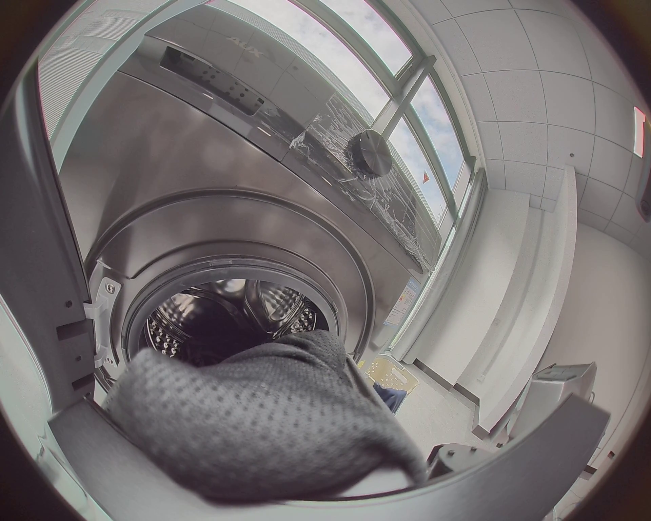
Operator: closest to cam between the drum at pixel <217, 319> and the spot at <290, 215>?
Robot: spot at <290, 215>
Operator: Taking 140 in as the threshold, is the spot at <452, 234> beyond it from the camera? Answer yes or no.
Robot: No
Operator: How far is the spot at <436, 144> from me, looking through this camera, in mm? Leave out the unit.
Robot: 1403
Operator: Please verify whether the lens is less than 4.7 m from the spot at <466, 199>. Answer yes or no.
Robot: Yes
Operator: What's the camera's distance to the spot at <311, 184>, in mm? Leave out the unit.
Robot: 173
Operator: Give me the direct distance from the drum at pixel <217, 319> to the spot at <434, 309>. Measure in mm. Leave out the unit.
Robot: 2216
